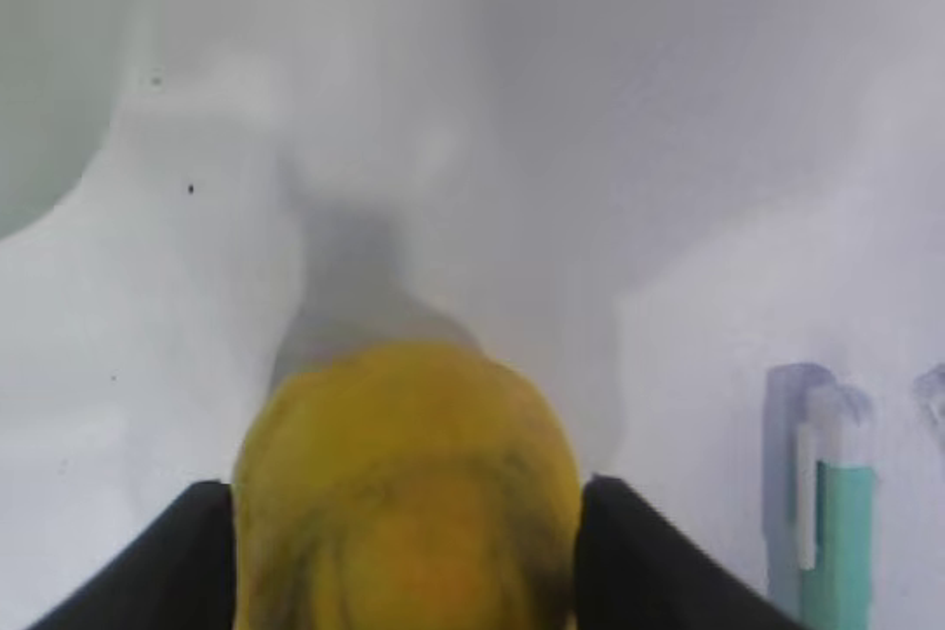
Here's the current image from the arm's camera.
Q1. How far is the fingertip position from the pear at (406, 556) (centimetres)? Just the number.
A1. 1.9

